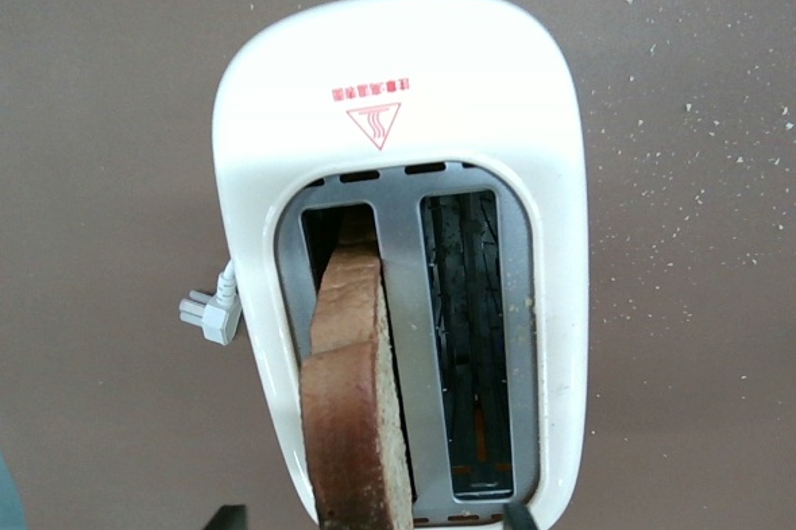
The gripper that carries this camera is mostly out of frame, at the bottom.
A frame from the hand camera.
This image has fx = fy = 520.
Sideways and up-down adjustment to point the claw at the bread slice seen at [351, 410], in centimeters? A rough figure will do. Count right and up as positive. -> (+0, +4)
